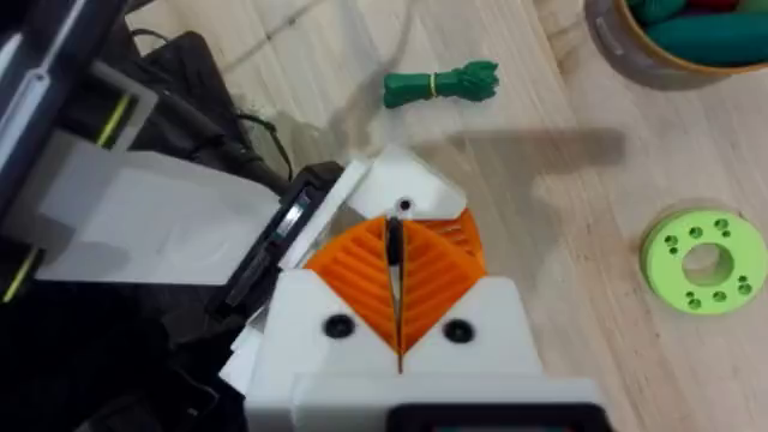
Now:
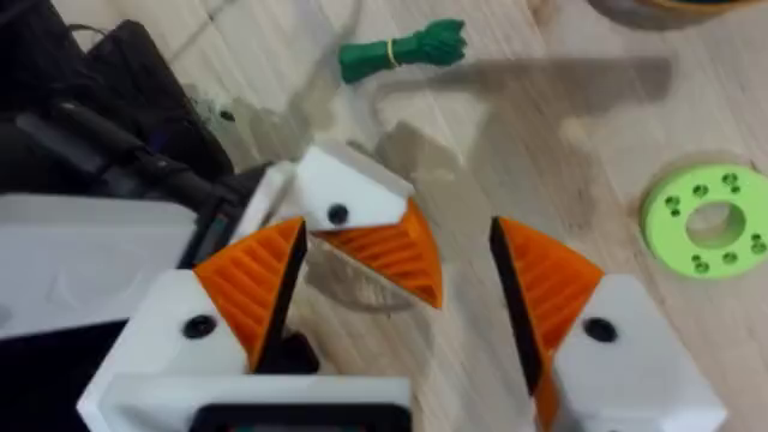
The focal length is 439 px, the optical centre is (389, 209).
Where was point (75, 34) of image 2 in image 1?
[137, 38]
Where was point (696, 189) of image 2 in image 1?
[692, 230]
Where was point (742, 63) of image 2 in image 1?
[733, 125]
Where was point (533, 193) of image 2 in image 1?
[546, 223]
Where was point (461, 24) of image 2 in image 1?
[495, 65]
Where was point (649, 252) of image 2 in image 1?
[648, 286]
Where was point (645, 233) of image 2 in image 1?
[645, 268]
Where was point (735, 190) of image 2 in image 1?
[725, 234]
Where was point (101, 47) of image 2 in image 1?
[161, 53]
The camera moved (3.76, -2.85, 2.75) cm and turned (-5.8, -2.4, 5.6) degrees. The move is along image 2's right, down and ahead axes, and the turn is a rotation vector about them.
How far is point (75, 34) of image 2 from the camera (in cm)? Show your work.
Match in image 1: (137, 38)
Lens distortion: small
Without the rotation = (137, 38) rotated by (5.8, 2.4, -5.6) degrees = (133, 15)
Shift in x = 133 - 75 = 58 px
Pixels from centre = 133 - 389 = -256 px
Depth = (focal length × move right - pixels from centre × move ahead) / shift = (439 × 3.76 - (-256) × 2.75) / 58 = (1650.64 - (-704)) / 58 = 2354.64 / 58 = 40.6 cm
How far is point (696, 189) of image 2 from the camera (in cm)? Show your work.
Match in image 1: (692, 230)
Lens distortion: small
Without the rotation = (692, 230) rotated by (5.8, 2.4, -5.6) degrees = (720, 154)
Shift in y = 154 - 189 = -35 px
Pixels from centre = 154 - 209 = -55 px
Depth = (focal length × move down - pixels from centre × move ahead) / shift = (439 × (-2.85) - (-55) × 2.75) / (-35) = (-1251.15 - (-151.25)) / (-35) = -1099.9 / (-35) = 31.4 cm
